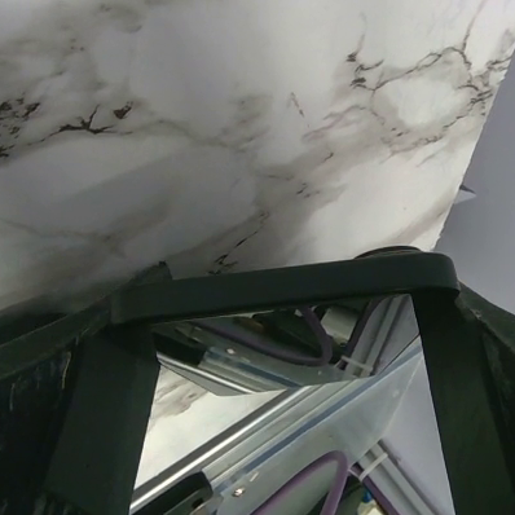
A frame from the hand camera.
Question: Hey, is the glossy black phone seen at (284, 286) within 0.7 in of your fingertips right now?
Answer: Nope

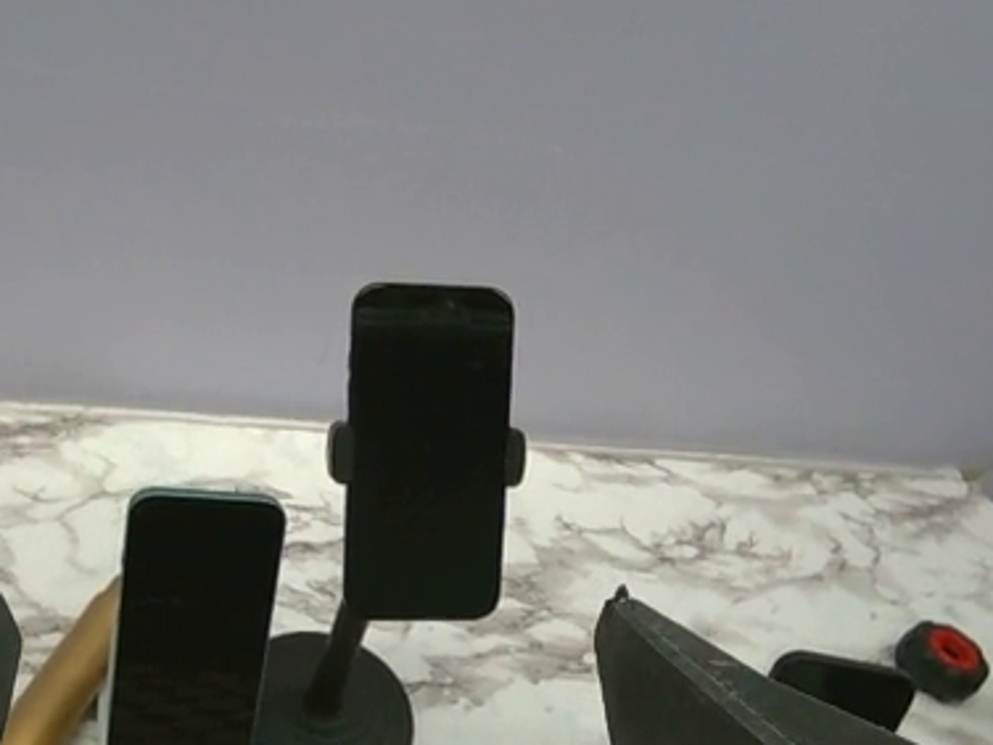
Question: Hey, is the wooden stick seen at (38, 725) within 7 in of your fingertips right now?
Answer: Nope

